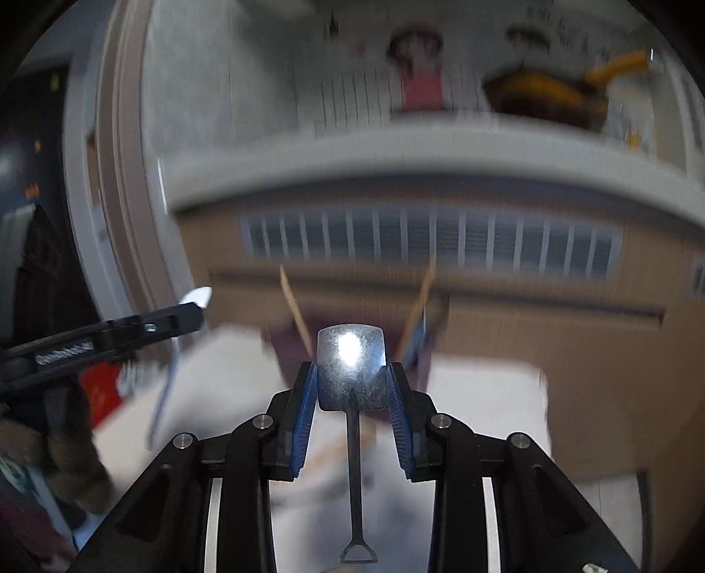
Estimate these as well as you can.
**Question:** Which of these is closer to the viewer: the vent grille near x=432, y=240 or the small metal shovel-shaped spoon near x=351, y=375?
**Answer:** small metal shovel-shaped spoon

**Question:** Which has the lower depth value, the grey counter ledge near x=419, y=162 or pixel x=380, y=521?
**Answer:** pixel x=380, y=521

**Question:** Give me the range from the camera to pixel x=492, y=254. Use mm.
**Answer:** 307

